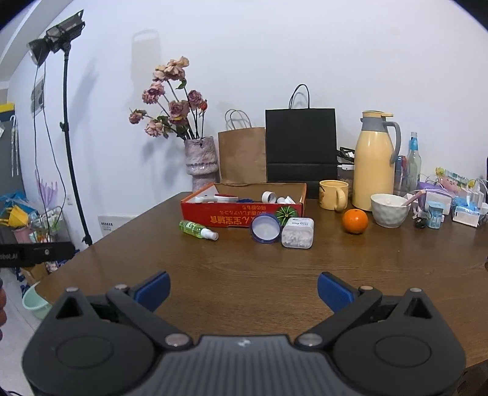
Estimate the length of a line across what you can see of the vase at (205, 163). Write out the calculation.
Physical size ~ 13.1 cm
Opposite edges: (186, 166), (217, 162)
Size in pixels = sqrt((217 - 186)**2 + (166 - 162)**2) = 31 px
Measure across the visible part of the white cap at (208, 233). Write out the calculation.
Physical size ~ 4.6 cm
Opposite edges: (200, 231), (218, 237)
Size in pixels = sqrt((218 - 200)**2 + (237 - 231)**2) = 19 px
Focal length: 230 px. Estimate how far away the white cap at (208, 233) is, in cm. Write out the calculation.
Depth = focal length * physical size / size in pixels = 230 * 4.6 / 19 = 55.7 cm
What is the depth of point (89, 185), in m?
1.284
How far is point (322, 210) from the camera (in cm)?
67.5
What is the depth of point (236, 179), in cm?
91.3
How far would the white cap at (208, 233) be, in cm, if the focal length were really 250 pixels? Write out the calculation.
Depth = focal length * physical size / size in pixels = 250 * 4.6 / 19 = 60.5 cm
